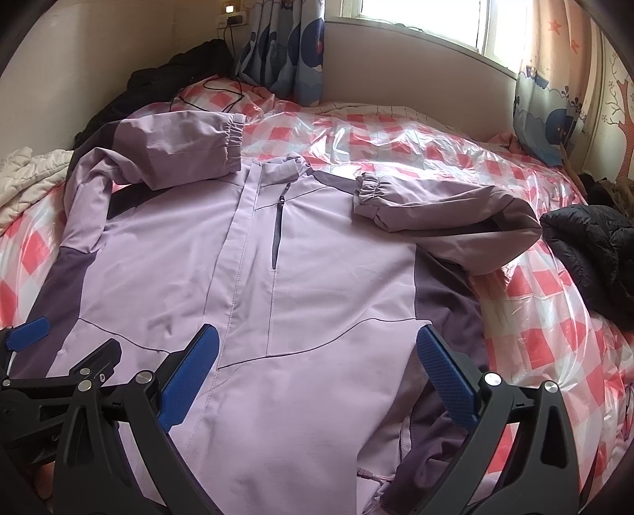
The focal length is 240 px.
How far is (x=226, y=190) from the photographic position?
31.0 centimetres

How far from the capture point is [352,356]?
16.4 cm

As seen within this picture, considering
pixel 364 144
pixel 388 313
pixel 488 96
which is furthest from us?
pixel 488 96

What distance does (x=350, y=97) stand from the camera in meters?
0.80

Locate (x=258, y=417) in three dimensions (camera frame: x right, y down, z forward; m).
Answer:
(-0.037, 0.102, 0.132)

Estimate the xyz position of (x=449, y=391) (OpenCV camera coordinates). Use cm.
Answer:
(4.9, 4.8, 7.1)

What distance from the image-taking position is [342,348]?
16.9cm

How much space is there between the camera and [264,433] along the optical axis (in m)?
0.12

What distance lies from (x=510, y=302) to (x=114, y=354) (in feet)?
1.22

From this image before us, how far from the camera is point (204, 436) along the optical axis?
0.384 feet

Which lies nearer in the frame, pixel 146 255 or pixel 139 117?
pixel 146 255

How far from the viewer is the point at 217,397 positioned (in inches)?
5.56

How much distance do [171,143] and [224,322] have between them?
0.26m

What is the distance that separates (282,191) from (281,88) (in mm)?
711

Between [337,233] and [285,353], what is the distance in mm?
136

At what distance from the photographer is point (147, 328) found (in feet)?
0.55

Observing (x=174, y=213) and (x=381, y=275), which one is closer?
(x=381, y=275)
